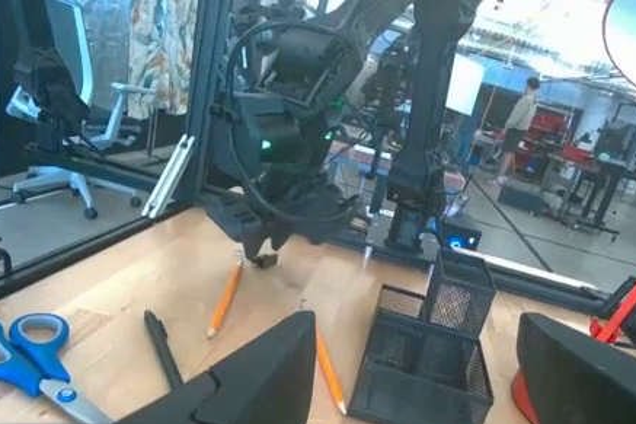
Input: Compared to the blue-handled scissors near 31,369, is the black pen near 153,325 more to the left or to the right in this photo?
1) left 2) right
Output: 2)
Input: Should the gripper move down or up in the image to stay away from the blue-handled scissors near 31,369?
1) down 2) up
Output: 2)
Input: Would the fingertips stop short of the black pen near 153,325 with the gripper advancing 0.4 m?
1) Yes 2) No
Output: 2)
